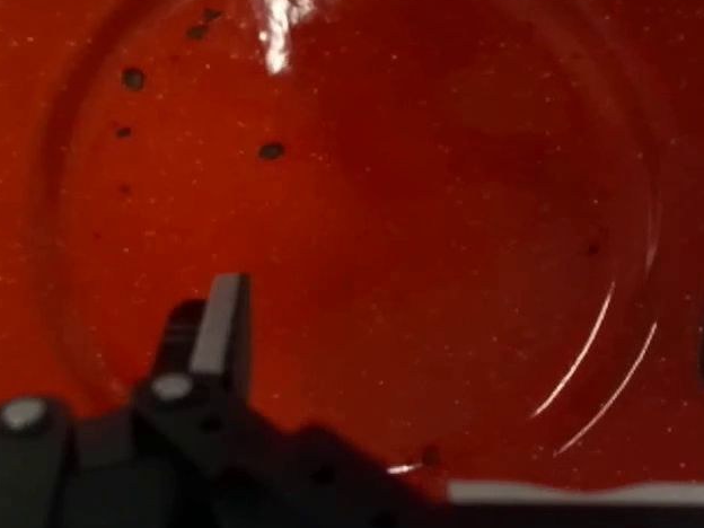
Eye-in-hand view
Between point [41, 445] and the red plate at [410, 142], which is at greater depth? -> the red plate at [410, 142]
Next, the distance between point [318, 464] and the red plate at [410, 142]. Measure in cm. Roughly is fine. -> approx. 16cm
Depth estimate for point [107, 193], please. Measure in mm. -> approx. 254mm
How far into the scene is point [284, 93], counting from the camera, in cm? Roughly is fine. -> approx. 24cm
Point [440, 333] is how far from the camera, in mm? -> approx. 264mm
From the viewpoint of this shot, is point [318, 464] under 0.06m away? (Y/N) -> N
